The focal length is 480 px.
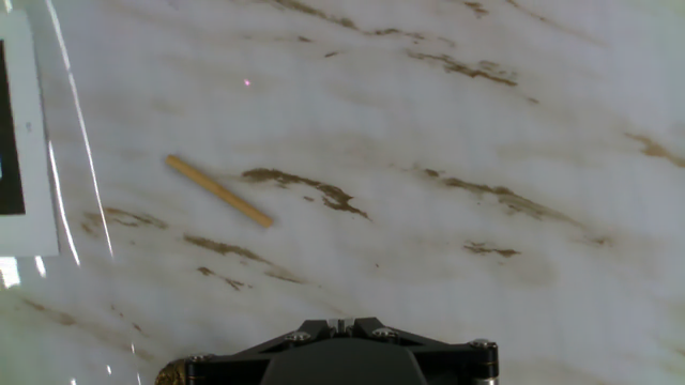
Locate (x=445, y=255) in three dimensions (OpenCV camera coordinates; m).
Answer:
(0.082, 0.046, 0.399)

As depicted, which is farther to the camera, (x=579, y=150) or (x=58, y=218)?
(x=58, y=218)

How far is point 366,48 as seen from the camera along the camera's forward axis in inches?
15.24

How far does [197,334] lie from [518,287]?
274mm

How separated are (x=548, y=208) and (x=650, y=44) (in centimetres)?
14.7

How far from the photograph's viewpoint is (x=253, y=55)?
39.3 cm

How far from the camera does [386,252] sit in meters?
0.402

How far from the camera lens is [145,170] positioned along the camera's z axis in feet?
1.335

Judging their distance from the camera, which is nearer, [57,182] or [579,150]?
[579,150]

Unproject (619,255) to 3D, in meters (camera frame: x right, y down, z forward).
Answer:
(0.219, 0.045, 0.390)

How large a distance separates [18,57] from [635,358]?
56.8 cm

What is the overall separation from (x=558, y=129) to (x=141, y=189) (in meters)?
0.344

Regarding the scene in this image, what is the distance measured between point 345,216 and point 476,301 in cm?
12.9

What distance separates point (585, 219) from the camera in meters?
0.389

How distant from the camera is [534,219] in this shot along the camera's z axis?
392mm

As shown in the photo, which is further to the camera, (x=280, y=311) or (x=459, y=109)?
(x=280, y=311)

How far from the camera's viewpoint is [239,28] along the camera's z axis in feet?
1.284

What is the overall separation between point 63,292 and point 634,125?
19.40 inches

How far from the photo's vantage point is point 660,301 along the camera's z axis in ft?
1.284

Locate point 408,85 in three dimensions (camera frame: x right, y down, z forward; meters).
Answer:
(0.049, -0.092, 0.388)

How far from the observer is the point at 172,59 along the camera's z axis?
0.397 meters
